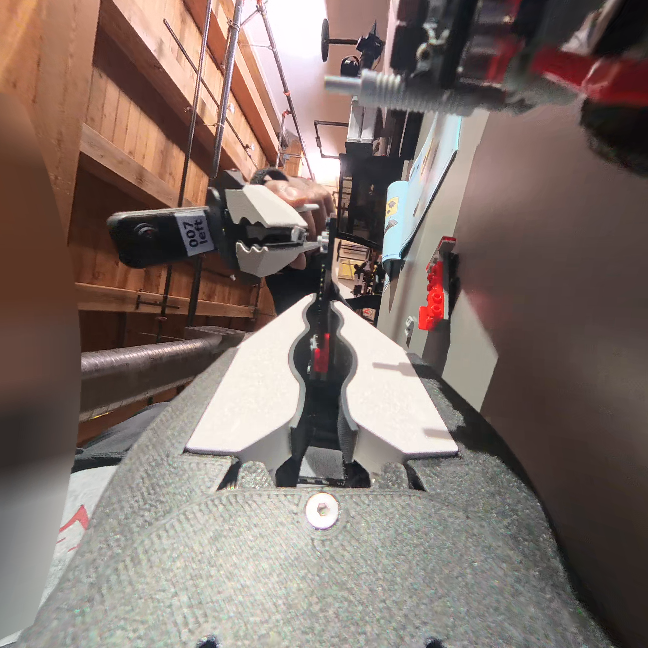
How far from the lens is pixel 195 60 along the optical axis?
135.32 inches

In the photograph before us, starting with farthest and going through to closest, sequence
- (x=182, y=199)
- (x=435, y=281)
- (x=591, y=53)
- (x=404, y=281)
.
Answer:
1. (x=182, y=199)
2. (x=404, y=281)
3. (x=435, y=281)
4. (x=591, y=53)

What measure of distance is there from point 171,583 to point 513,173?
16.4cm

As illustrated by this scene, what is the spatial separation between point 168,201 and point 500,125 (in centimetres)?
362.5

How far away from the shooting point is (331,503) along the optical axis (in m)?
0.052

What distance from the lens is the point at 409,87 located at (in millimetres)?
67

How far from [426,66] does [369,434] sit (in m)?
0.084

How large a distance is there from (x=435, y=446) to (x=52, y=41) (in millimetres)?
2640

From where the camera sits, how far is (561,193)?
0.275ft

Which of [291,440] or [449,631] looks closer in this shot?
[449,631]

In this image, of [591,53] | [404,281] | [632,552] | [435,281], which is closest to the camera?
[591,53]

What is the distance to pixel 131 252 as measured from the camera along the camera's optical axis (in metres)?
0.224

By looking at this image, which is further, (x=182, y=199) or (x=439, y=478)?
(x=182, y=199)

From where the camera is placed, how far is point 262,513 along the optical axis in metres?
0.050

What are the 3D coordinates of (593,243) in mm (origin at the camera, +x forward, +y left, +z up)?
(69, -68, 20)

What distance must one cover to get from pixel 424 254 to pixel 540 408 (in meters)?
0.200

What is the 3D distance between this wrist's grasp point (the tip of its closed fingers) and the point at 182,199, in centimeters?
340.5

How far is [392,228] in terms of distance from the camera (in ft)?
1.345

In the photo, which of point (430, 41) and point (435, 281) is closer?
point (430, 41)

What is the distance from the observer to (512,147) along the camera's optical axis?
4.71 inches

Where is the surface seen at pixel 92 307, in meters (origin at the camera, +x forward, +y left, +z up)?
(2.363, 2.014, 0.145)

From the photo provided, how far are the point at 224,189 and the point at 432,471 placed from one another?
0.233m

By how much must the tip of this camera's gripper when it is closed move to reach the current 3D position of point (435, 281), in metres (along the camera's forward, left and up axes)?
(0.011, -0.069, 0.011)

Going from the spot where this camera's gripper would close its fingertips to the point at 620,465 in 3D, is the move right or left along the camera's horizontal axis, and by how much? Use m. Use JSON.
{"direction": "right", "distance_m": 0.060}

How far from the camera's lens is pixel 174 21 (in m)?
3.057

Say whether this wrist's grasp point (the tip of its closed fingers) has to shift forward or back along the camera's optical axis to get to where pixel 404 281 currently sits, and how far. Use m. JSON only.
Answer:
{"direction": "forward", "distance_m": 0.194}

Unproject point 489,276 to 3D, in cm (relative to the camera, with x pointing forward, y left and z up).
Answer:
(12.0, -7.4, 2.1)
